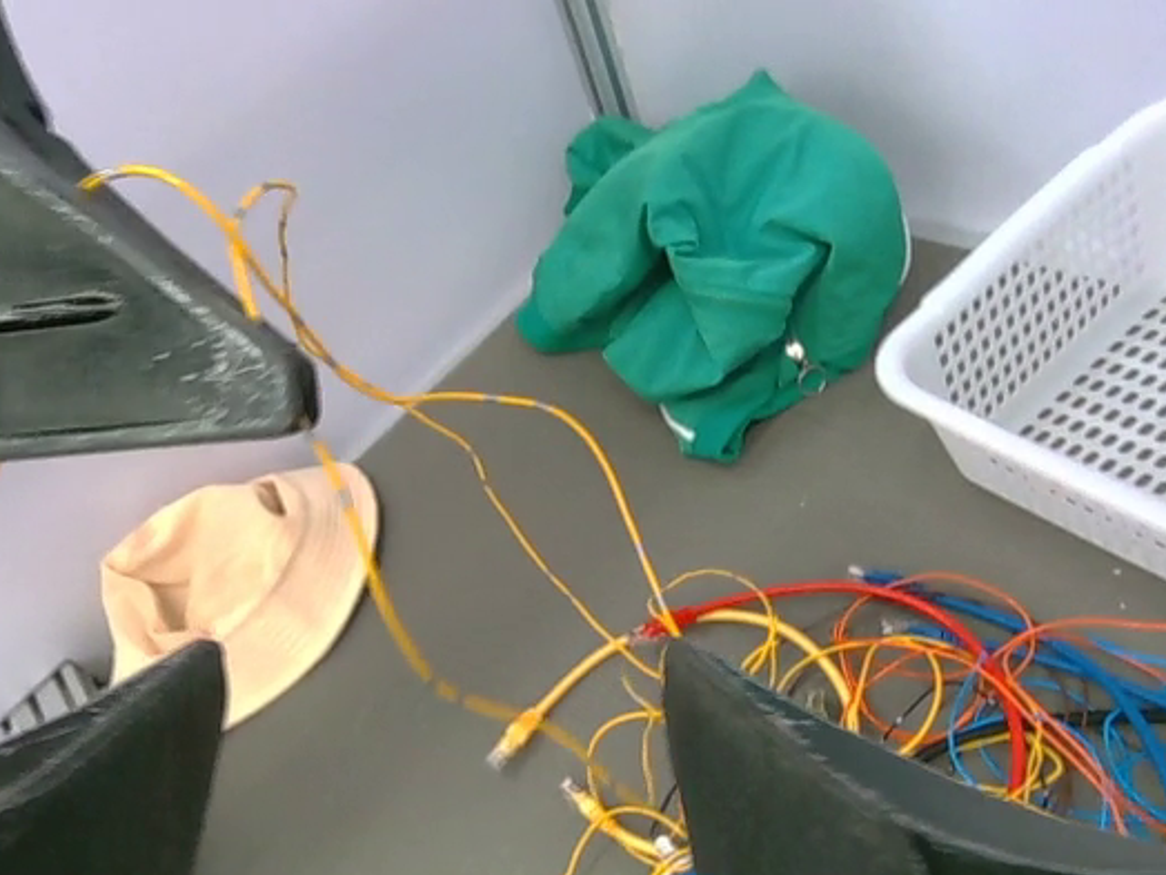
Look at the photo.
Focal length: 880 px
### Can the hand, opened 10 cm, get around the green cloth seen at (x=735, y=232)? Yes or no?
No

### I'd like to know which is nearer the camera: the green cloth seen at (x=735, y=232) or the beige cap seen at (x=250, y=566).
The green cloth

